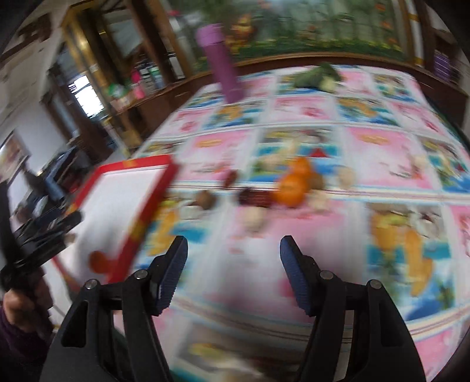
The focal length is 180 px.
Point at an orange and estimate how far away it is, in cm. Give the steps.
Position in the image: (293, 187)
Edge pixels: (286, 205), (297, 174)
Apparent size = √((297 − 286)² + (205 − 174)²) = 33 px
Real size ≈ 3.2 cm
Distance = focal length × real size ÷ apparent size = 180 × 3.2 ÷ 33 = 17.5 cm
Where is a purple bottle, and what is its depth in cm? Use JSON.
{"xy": [227, 72], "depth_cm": 37.2}
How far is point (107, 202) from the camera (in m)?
0.29
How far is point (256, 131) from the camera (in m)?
0.30
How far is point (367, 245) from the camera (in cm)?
12.7
